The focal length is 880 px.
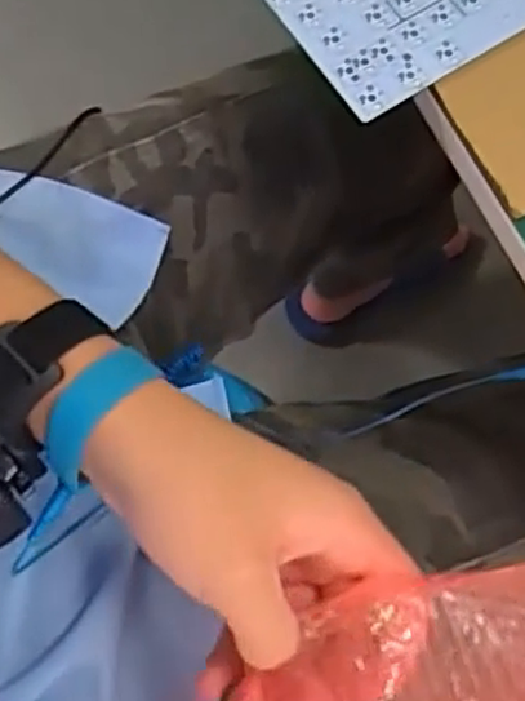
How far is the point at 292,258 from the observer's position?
0.613 metres

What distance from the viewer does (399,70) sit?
0.421 m

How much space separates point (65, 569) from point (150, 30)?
127.6cm

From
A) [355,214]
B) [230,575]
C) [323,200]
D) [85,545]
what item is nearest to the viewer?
[230,575]

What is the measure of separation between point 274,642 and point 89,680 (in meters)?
0.120

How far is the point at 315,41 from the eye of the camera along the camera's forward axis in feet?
1.412

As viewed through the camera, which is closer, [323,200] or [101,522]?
[101,522]

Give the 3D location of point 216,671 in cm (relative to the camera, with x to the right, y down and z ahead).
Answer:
(-1.7, 12.1, 36.9)

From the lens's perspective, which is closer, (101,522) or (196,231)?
(101,522)

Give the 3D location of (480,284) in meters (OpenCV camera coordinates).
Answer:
(0.301, -0.092, 1.209)

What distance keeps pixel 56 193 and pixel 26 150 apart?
37 millimetres

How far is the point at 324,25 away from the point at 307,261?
0.716 feet

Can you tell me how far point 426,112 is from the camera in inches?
17.03

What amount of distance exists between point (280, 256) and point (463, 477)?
0.654ft

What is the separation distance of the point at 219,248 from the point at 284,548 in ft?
0.856

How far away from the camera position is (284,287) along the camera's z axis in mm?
625

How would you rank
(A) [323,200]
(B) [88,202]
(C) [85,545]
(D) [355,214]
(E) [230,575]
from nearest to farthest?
(E) [230,575], (C) [85,545], (B) [88,202], (A) [323,200], (D) [355,214]

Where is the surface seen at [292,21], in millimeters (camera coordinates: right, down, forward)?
(15, -169, 432)

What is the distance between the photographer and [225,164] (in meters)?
0.541

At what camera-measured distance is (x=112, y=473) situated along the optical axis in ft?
1.130

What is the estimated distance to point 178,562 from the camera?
1.104 ft

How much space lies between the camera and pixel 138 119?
0.534 metres

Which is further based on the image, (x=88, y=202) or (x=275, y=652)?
(x=88, y=202)
